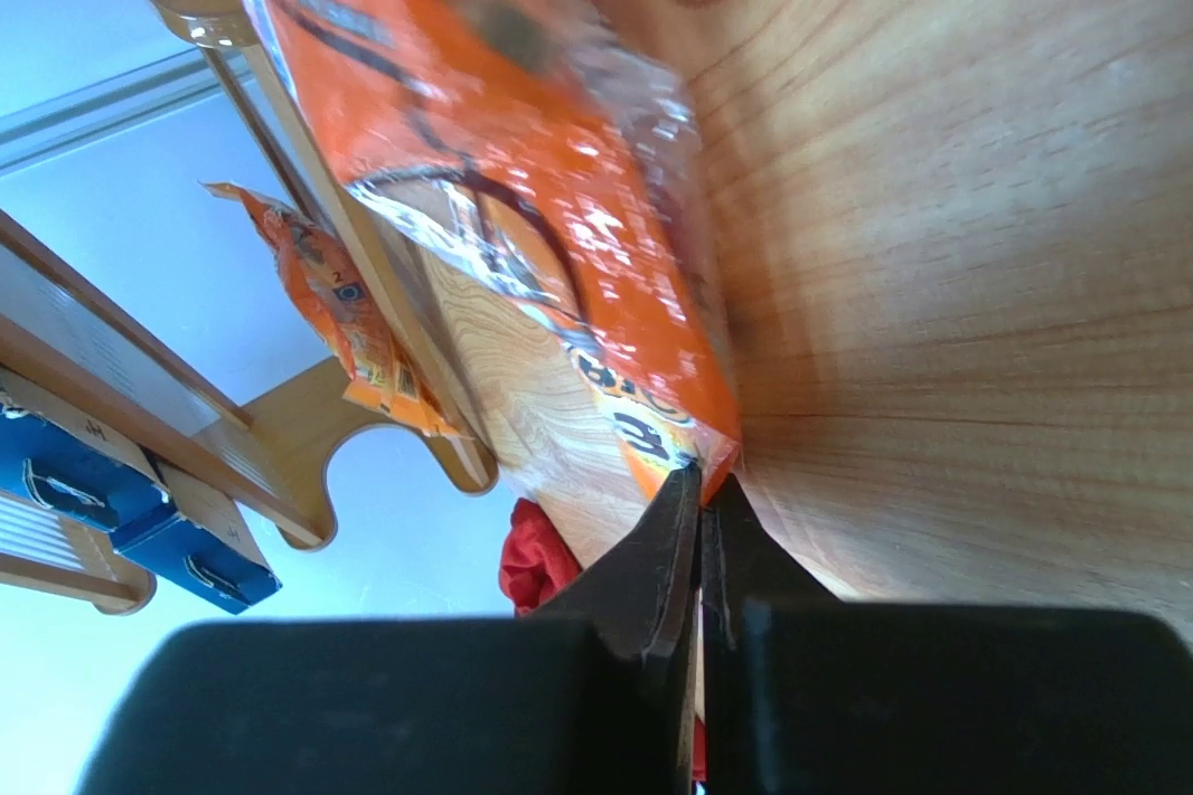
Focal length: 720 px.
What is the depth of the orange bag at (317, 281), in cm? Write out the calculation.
Real size ≈ 16.1 cm
Endpoints: (261, 196), (413, 427)
Apparent size = √((413 − 261)² + (427 − 196)²) = 277 px
Distance from the camera = focal length × real size ÷ apparent size = 720 × 16.1 ÷ 277 = 41.8 cm
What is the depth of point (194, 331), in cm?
68.3
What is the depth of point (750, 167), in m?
0.092
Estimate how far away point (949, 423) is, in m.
0.089
